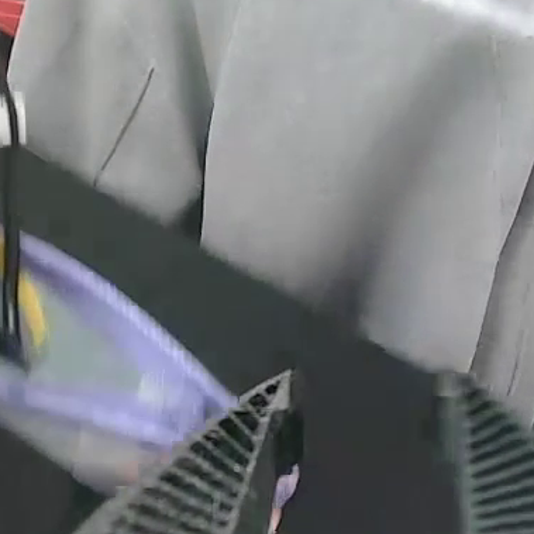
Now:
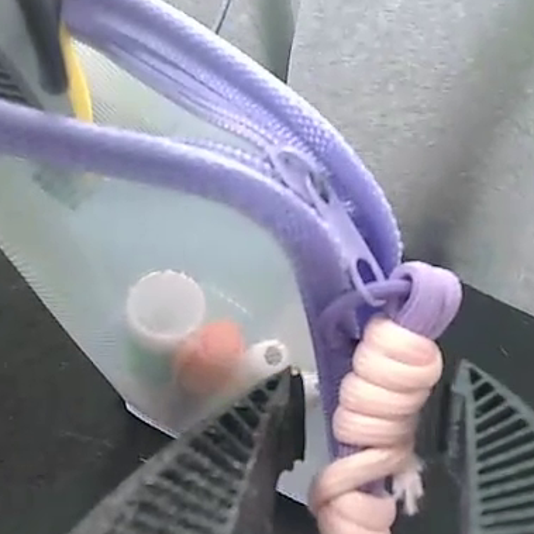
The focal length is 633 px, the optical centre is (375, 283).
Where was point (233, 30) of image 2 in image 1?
[154, 104]
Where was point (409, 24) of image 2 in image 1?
[315, 118]
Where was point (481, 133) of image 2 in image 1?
[379, 214]
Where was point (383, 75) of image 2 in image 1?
[294, 159]
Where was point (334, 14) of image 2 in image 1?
[249, 103]
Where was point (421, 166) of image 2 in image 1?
[329, 239]
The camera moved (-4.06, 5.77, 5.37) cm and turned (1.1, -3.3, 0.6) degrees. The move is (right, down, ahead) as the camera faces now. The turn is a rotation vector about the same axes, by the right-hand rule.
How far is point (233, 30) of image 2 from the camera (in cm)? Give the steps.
Same point in image 1: (154, 104)
Lens distortion: small
Without the rotation = (154, 104) rotated by (-1.1, 3.3, -0.6) degrees = (193, 122)
Shift in y = 122 - 30 = 92 px
Pixels from centre = 122 - 283 = -161 px
Depth = (focal length * move down - pixels from centre * move ahead) / shift = (633 * 5.77 - (-161) * 5.37) / 92 = (3652.41 - (-864.57)) / 92 = 4516.98 / 92 = 49.1 cm
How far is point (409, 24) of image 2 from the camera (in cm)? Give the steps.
Same point in image 1: (315, 118)
Lens distortion: small
Without the rotation = (315, 118) rotated by (-1.1, 3.3, -0.6) degrees = (350, 132)
Shift in y = 132 - 24 = 108 px
Pixels from centre = 132 - 283 = -151 px
Depth = (focal length * move down - pixels from centre * move ahead) / shift = (633 * 5.77 - (-151) * 5.37) / 108 = (3652.41 - (-810.87)) / 108 = 4463.28 / 108 = 41.3 cm
